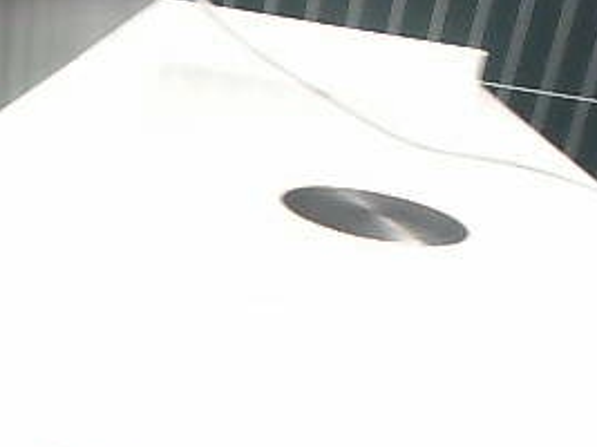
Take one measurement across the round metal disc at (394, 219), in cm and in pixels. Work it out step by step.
Real span ≈ 16.2 cm
Opposite edges: (282, 197), (467, 234)
Span in the image = √((467 − 282)² + (234 − 197)²) = 189 px
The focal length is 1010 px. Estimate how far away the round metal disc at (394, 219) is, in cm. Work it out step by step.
Distance from the camera = focal length × real span / span in the image = 1010 × 16.2 / 189 = 86.6 cm
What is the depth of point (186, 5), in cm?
178.0
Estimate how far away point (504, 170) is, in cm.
114.4
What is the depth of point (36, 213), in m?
0.726
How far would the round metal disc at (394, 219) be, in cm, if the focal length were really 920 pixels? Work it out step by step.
Distance from the camera = focal length × real span / span in the image = 920 × 16.2 / 189 = 78.9 cm
